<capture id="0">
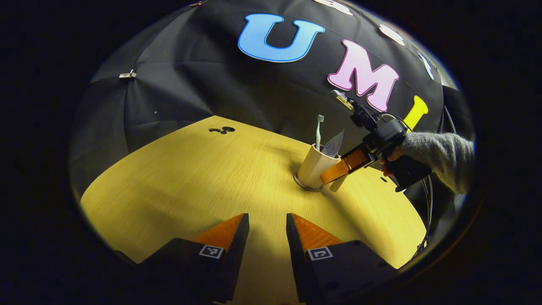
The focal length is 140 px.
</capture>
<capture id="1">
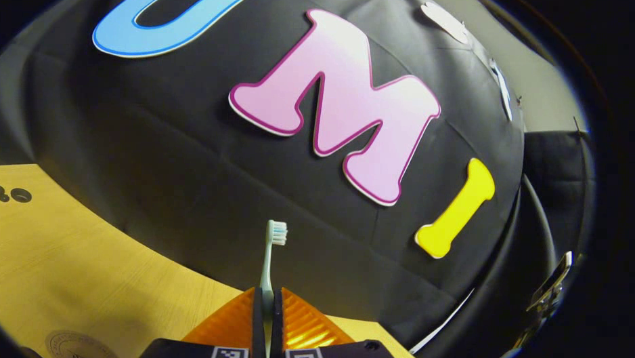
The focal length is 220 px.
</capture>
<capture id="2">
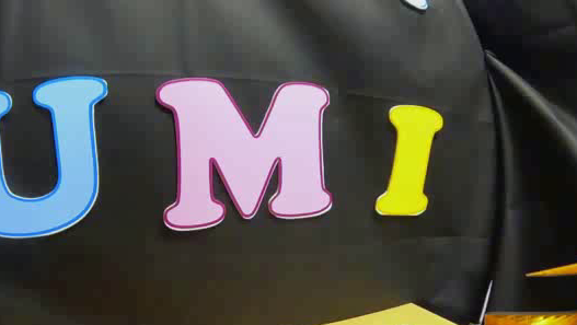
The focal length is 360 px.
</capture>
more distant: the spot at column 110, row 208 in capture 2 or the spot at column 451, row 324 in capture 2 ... the spot at column 451, row 324 in capture 2
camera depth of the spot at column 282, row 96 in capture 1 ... 309 millimetres
